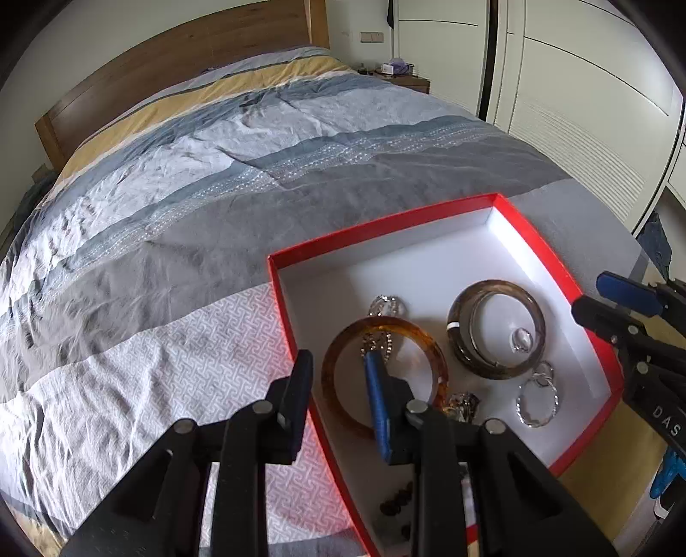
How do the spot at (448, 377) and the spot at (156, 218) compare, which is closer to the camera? the spot at (448, 377)
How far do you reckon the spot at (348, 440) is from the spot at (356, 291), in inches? 4 in
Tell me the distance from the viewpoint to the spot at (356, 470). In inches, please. 5 in
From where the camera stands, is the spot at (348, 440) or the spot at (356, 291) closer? the spot at (348, 440)
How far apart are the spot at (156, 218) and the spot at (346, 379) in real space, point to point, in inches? 13 in
